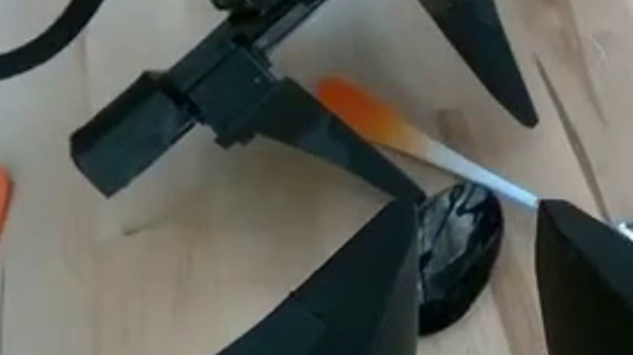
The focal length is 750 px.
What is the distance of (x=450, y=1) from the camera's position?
0.769 ft

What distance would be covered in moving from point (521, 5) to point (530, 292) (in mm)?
117

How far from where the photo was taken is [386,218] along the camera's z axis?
9.9 centimetres

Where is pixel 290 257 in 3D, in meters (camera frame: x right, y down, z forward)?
(-0.008, 0.027, 0.266)

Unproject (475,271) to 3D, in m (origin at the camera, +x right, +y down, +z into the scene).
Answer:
(0.050, 0.029, 0.232)

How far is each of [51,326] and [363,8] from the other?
0.165 metres

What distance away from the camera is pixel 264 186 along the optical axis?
0.919 feet

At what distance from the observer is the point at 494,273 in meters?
0.246

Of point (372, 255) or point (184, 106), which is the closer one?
point (372, 255)

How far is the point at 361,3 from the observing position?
0.307 metres

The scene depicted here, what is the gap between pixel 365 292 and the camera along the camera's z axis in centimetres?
7.7

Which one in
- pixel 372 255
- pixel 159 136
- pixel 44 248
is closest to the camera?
pixel 372 255

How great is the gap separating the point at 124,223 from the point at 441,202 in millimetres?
119

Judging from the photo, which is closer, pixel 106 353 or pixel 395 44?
pixel 106 353

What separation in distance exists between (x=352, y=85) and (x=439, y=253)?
0.277 feet

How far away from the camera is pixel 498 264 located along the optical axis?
0.247m

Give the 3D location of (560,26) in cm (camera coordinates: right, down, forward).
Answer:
(9.6, -5.9, 28.0)

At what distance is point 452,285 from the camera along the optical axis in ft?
0.764

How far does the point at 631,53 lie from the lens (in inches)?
10.53

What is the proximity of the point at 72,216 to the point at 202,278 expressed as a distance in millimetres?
59

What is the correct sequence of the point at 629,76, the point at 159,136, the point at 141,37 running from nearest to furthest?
the point at 159,136 < the point at 629,76 < the point at 141,37

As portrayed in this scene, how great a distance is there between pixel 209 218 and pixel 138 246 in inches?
1.05

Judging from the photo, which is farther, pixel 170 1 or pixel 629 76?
pixel 170 1
